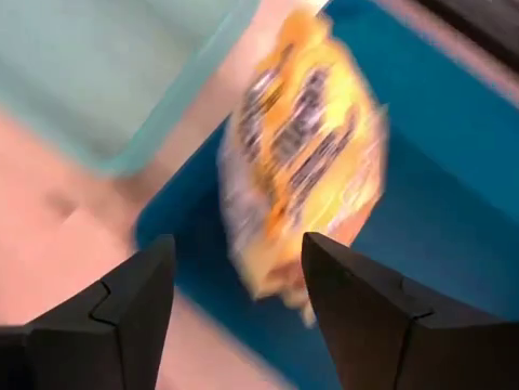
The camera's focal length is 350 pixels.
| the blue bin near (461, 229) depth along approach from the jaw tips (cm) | 11.7 |
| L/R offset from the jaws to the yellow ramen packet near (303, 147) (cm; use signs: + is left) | -2.8 |
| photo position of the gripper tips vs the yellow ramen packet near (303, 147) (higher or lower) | lower |
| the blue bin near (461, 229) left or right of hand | right |
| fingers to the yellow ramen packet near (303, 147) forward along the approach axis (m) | 0.054 |
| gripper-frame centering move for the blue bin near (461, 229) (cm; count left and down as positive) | -15.7, 5.1 |
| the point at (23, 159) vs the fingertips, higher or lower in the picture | higher |
